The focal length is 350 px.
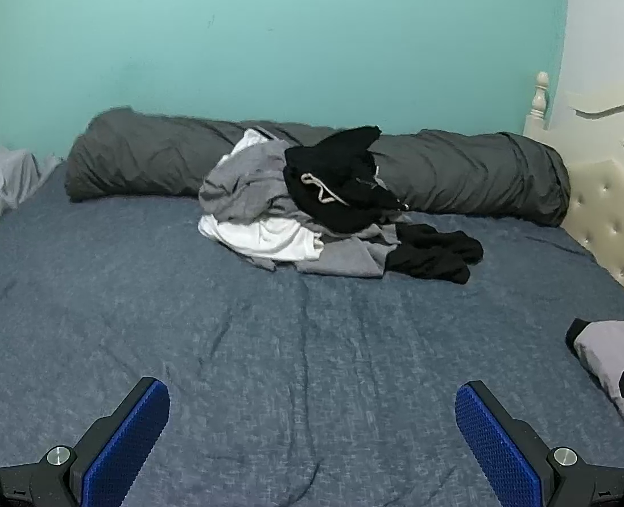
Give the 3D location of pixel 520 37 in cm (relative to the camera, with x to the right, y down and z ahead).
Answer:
(85.2, -90.9, 105.0)

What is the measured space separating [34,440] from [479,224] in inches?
49.30

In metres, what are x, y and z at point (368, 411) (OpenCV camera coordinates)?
(0.084, 0.231, 0.473)

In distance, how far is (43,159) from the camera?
112.9cm

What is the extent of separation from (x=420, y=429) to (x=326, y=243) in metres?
0.487

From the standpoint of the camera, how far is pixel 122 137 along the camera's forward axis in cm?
93.4

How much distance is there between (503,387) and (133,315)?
2.257ft

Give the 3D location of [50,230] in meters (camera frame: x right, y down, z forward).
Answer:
(-0.751, -0.079, 0.801)

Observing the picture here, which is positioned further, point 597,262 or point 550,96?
point 550,96

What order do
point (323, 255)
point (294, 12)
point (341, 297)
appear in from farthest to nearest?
point (294, 12)
point (323, 255)
point (341, 297)

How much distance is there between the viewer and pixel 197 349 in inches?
21.32

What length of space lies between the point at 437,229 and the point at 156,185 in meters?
0.860

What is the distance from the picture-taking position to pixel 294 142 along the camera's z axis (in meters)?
1.097

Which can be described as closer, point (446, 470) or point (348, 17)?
point (446, 470)

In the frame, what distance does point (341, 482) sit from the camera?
1.242 feet

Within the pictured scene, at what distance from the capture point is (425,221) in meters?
1.038

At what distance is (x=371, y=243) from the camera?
2.604ft

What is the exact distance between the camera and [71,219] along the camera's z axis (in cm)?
86.0

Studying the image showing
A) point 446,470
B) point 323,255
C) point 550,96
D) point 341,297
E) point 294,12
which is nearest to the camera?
point 446,470

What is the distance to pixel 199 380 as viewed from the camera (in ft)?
1.597

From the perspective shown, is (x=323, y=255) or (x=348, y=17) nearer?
(x=323, y=255)

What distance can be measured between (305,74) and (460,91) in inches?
23.76

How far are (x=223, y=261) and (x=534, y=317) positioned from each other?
732mm
